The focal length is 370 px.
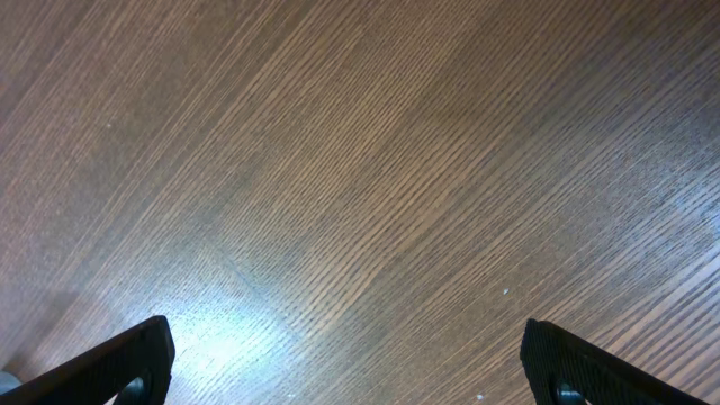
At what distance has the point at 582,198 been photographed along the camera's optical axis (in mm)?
206

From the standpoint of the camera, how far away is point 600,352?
0.236 feet

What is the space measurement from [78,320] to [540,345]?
12.53 inches

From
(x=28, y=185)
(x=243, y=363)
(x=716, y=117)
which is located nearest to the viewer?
(x=716, y=117)

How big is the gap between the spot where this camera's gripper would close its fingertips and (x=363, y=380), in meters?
0.162

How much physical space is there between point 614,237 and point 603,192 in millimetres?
26

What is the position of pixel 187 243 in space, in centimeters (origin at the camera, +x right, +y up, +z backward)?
(-11.7, -2.9, -25.1)

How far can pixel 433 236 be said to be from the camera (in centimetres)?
22.2

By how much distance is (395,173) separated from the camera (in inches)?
8.79

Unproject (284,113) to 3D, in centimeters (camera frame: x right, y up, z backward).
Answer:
(-4.6, 5.6, -23.3)

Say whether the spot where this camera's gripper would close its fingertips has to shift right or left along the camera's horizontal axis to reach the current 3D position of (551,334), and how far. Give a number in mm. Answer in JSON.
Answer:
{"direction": "right", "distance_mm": 45}

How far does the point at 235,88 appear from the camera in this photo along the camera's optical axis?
0.238 m

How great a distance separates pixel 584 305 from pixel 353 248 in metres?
0.139

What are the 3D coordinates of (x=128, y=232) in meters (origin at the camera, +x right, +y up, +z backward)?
(-0.163, -0.022, -0.259)

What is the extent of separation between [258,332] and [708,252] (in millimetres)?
269

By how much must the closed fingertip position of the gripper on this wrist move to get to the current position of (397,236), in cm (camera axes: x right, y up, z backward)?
(2.5, 1.3, -13.1)

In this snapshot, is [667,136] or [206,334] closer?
[667,136]

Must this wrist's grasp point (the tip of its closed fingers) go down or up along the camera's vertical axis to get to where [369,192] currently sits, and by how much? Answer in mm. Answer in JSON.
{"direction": "up", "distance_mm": 40}

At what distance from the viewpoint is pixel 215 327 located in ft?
0.825

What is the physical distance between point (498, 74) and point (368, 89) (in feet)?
0.250

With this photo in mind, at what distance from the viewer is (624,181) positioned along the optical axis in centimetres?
20.2

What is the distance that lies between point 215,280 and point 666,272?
27.4 cm

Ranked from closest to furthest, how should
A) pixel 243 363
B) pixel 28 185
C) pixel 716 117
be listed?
pixel 716 117 → pixel 243 363 → pixel 28 185

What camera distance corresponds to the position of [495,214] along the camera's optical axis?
21.5 cm

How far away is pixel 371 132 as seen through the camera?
224 mm

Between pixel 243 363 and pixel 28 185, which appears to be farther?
pixel 28 185

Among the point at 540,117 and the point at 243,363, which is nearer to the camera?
the point at 540,117
